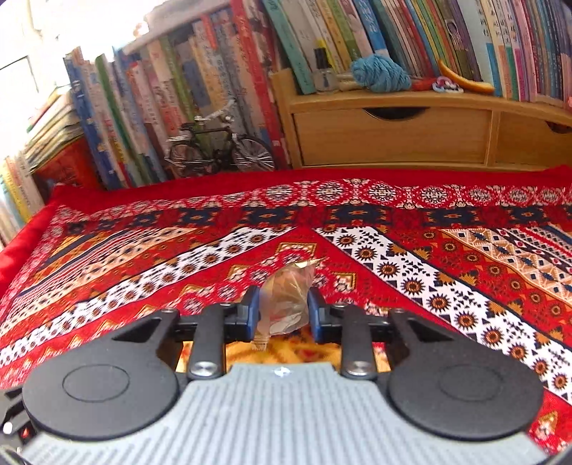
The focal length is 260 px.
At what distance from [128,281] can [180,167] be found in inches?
7.75

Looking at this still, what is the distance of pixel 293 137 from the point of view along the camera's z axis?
0.971ft

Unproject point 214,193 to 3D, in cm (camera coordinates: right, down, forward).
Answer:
(-8.1, -4.0, 30.6)

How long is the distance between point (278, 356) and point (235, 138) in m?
0.26

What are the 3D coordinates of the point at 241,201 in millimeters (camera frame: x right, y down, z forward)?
(-45, -28, 284)

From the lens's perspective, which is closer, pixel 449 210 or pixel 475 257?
pixel 475 257

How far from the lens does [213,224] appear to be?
27.1 cm

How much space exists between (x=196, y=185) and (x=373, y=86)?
247 millimetres

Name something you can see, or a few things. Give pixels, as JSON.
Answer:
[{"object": "crumpled clear wrapper", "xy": [288, 299]}]

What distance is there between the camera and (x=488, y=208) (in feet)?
0.63

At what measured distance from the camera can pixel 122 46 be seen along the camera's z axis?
0.893ft

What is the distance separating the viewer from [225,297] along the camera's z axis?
0.19m

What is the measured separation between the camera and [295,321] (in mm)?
130

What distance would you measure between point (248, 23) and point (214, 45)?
5.7 cm

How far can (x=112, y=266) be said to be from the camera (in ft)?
0.83

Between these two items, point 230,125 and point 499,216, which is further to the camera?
point 230,125

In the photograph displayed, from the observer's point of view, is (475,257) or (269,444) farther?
(475,257)

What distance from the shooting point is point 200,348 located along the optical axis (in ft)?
0.21
